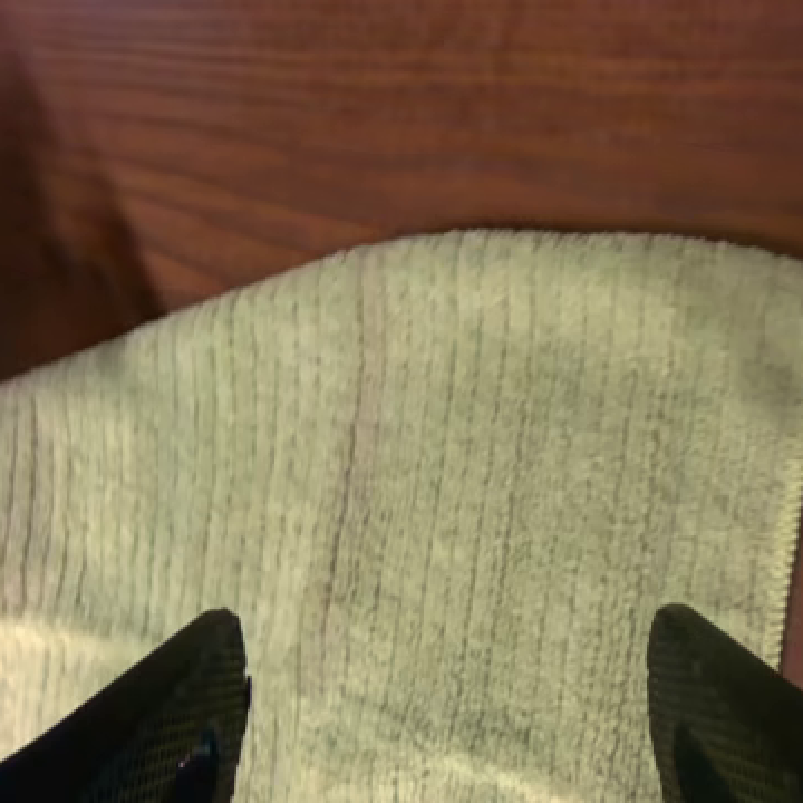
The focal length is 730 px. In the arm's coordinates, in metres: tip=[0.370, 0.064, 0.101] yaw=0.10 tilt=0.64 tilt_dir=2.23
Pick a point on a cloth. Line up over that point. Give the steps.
Cloth: at (440, 453)
Spot straight below the gripper: (588, 566)
Offset right in the picture ≈ -0.042 m
Offset up in the picture ≈ 0.030 m
Picture right, in the arm's axes = (cos(yaw), sin(yaw)) = (cos(0.10), sin(0.10)) = (0.995, 0.100)
Picture up, in the arm's axes = (-sin(yaw), cos(yaw)) = (-0.100, 0.995)
Move = offset right × picture right + offset up × picture up = -0.042 × (0.995, 0.100) + 0.030 × (-0.100, 0.995) = (-0.045, 0.026) m
Target = tip + move = (0.370, 0.064) + (-0.045, 0.026) = (0.325, 0.090) m
Length of the move = √((-0.045)² + 0.026²) = 0.052 m
Lined up already (within 0.02 m)? 0.052 ≥ 0.02, so no
